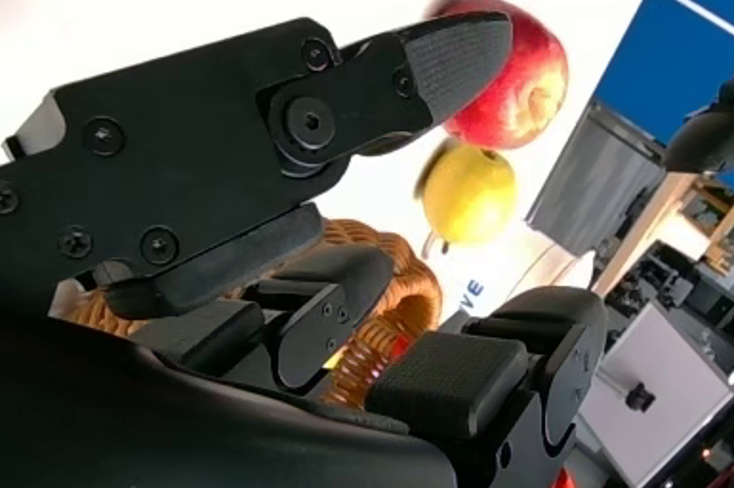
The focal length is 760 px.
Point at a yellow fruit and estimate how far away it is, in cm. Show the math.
Location: (468, 197)
Edges: (422, 193), (515, 193)
Size in pixels = 515 - 422 = 93 px
True size ≈ 5.9 cm
Distance from the camera = focal length × true size / size in pixels = 760 × 5.9 / 93 = 48.2 cm
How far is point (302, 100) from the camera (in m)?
0.085
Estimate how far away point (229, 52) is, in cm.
8.0
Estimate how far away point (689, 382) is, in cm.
171.7
